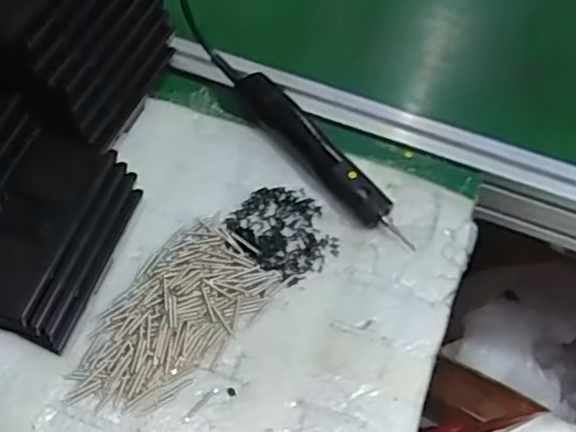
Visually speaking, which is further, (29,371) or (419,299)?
(419,299)

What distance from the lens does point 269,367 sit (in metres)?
0.538

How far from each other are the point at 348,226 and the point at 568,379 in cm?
76.8

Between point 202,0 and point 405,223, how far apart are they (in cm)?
43.9

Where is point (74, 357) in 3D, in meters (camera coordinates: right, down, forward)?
(-0.184, 0.121, 0.522)

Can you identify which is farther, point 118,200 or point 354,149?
point 354,149

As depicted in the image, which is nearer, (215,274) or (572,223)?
(215,274)

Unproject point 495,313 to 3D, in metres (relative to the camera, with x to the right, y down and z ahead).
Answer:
(0.361, 0.172, 1.133)

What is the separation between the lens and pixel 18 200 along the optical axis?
530 mm

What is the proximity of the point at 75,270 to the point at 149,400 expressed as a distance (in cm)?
12.5

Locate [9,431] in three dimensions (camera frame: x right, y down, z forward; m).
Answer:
(-0.229, 0.177, 0.488)

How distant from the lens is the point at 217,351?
0.538m

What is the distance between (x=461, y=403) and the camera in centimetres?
116.5

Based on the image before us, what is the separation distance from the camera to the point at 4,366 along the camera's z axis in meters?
0.516

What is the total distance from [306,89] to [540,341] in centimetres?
70.1

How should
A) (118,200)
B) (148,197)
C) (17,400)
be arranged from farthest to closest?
(148,197) → (118,200) → (17,400)

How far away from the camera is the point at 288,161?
643 mm

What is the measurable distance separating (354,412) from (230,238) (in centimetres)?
19.1

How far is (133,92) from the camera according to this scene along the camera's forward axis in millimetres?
646

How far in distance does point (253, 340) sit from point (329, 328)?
2.73 inches

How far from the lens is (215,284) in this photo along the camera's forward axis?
56.1 cm

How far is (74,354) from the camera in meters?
0.523

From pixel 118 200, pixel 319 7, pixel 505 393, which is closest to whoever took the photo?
pixel 118 200
